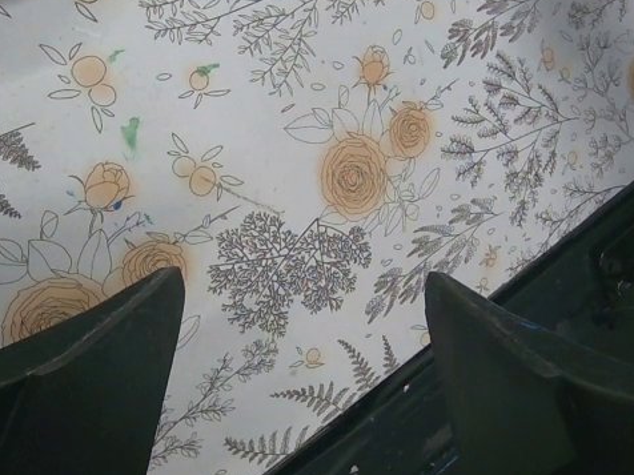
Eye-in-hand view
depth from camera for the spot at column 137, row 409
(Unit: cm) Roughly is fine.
It's roughly 11 centimeters from the lens.
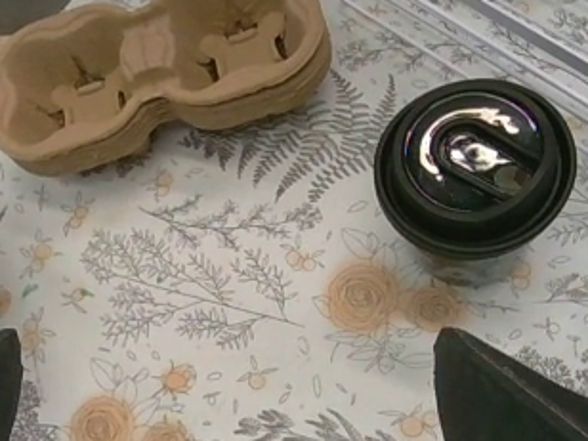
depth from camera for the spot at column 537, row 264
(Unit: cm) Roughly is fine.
It's roughly 43 centimeters from the lens.
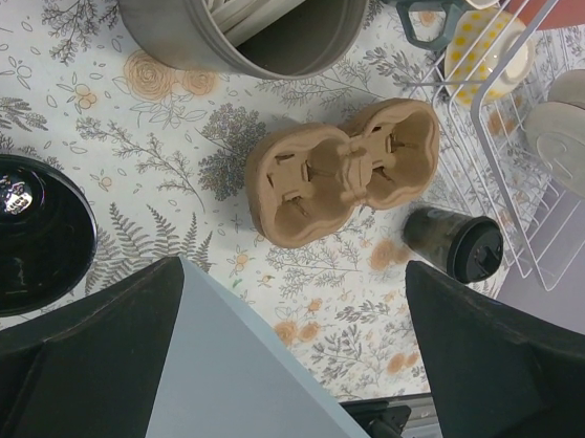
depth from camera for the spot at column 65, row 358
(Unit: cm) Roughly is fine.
It's roughly 8 centimeters from the lens.
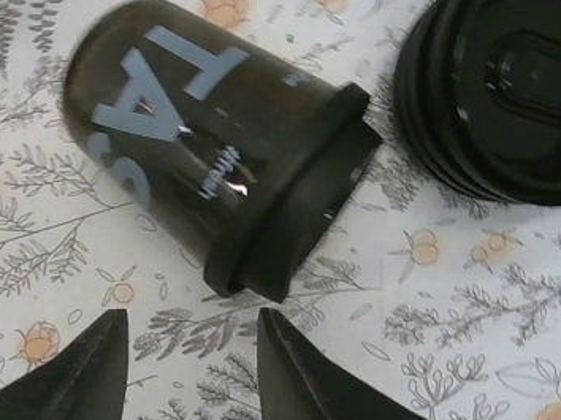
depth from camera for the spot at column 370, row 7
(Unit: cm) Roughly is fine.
It's roughly 28 centimeters from the lens.
